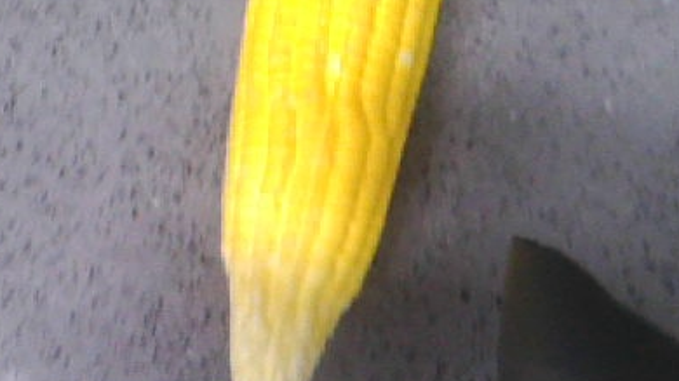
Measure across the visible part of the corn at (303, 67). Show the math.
Real span ~ 4.7 cm
Opposite edges: (240, 54), (419, 92)
Span in the image = sqrt((419 - 240)**2 + (92 - 54)**2) = 183 px
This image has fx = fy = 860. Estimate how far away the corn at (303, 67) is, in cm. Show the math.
Depth = focal length * real span / span in the image = 860 * 4.7 / 183 = 22.1 cm
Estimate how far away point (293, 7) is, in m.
0.214
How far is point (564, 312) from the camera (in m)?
0.099
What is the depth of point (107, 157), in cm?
24.9
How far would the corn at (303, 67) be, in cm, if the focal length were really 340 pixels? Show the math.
Depth = focal length * real span / span in the image = 340 * 4.7 / 183 = 8.7 cm
